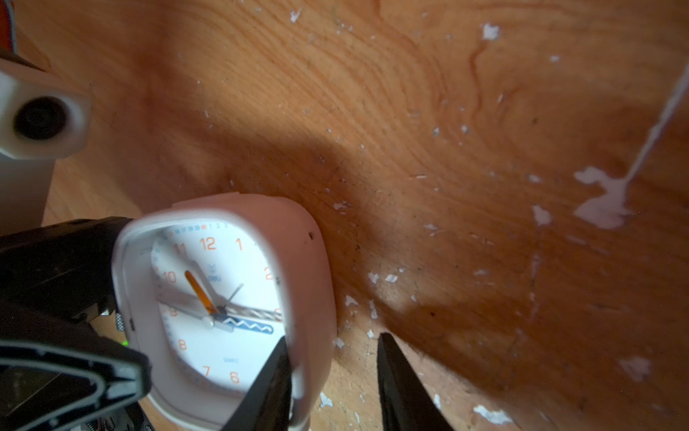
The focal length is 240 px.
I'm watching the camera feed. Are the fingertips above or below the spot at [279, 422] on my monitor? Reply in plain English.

In the picture, the fingertips are above the spot at [279, 422].

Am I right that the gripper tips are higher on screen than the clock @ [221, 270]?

No.

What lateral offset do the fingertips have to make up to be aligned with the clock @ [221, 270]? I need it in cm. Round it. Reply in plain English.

Relative to the jaws, the side-to-side position of the clock @ [221, 270] is 5 cm to the left.

